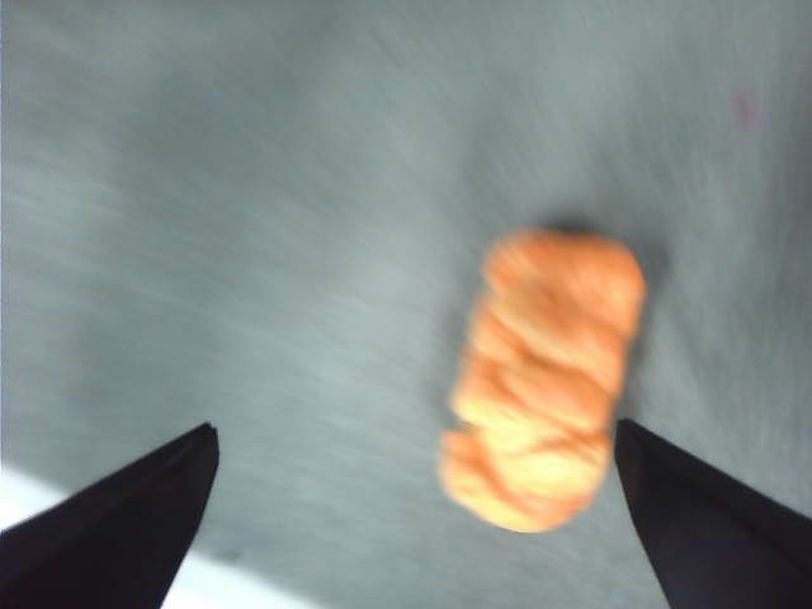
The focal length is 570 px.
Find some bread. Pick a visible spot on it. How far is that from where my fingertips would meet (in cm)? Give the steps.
Where the fingertips would meet: pixel (420, 440), depth ~ 12.3 cm
Bread: pixel (546, 373), depth ~ 21.0 cm
Forward = object depth - fingertip depth = 21.0 - 12.3 = 8.7 cm
Right of the fingertips ~ 4.7 cm
Down from the fingertips ~ -0.4 cm
Distance = sqrt(forward**2 + right**2 + down**2) = sqrt(8.7**2 + 4.7**2 + (-0.4)**2) = 9.9 cm
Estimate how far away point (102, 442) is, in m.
0.302
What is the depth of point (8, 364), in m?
0.326
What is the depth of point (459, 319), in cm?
25.3
